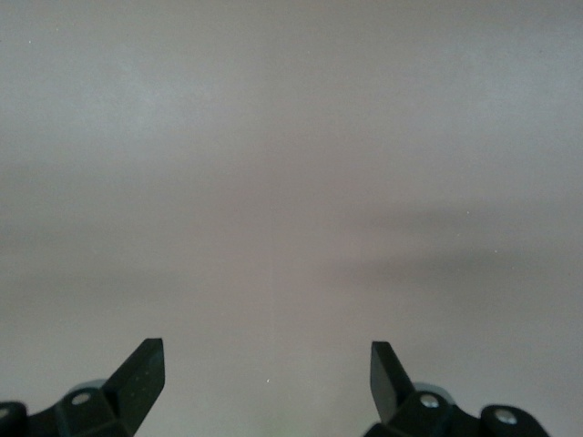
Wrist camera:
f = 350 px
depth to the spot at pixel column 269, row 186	528 mm
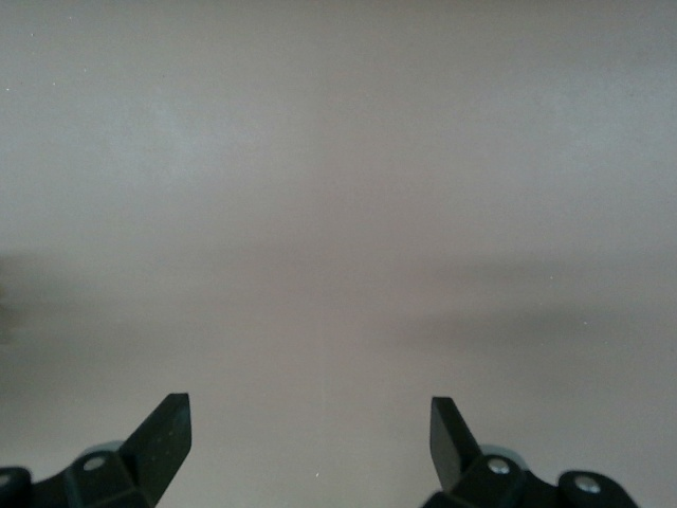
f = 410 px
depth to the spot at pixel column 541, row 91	494 mm
